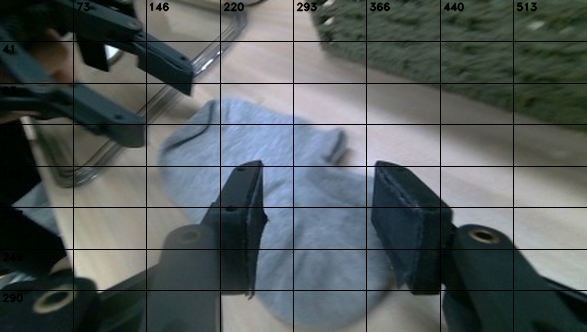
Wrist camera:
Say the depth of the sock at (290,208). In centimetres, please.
around 14.4 centimeters
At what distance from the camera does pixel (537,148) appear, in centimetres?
around 11.6 centimeters
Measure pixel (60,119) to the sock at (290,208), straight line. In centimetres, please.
around 26.9 centimeters
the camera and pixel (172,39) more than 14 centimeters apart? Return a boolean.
true
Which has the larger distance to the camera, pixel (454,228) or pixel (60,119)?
pixel (60,119)
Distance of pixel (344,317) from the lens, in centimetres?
around 11.2 centimeters
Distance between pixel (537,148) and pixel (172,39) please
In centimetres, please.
around 29.4 centimeters
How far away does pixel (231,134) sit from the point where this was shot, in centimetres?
around 18.2 centimeters
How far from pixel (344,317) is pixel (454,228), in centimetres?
around 6.2 centimeters
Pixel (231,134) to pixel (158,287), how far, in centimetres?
around 13.7 centimeters
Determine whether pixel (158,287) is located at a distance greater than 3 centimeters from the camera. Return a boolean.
true
